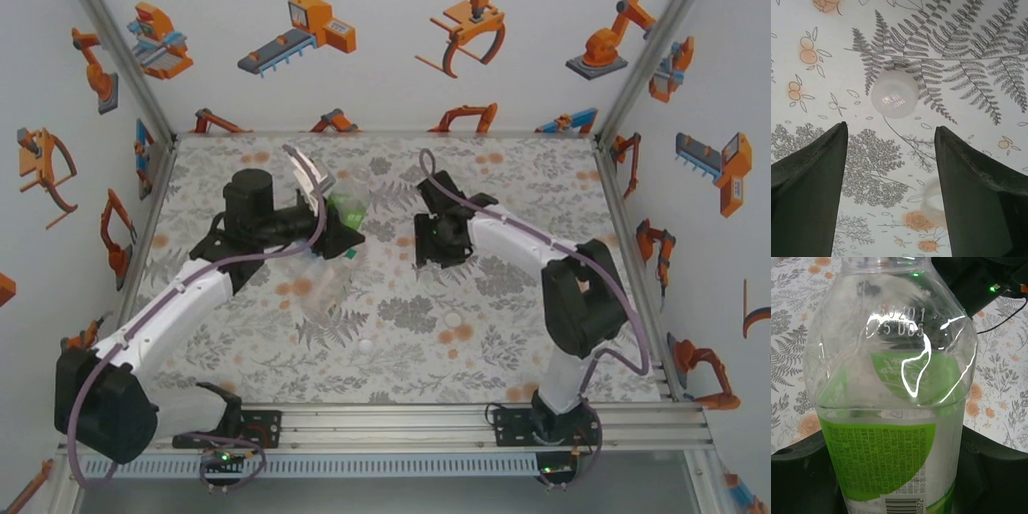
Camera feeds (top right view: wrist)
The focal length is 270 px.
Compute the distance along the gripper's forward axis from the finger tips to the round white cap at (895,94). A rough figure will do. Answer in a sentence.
The forward offset of the round white cap at (895,94) from the gripper's fingertips along the tool axis is 2 inches.
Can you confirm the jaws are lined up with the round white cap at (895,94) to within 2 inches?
Yes.
